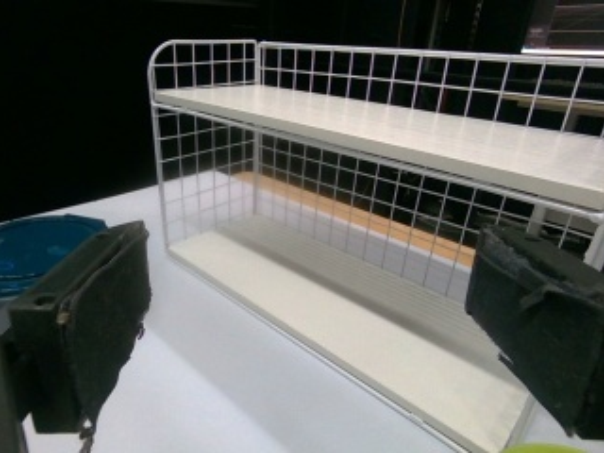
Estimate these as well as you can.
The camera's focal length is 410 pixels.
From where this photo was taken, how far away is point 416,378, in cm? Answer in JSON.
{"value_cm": 33.7}
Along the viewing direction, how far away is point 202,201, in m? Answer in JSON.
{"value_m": 0.673}
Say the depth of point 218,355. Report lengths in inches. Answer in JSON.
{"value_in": 14.1}
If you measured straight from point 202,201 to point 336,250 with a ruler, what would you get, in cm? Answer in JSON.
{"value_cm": 26.8}
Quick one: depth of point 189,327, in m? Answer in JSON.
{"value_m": 0.388}
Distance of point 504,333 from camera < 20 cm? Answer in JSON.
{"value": true}
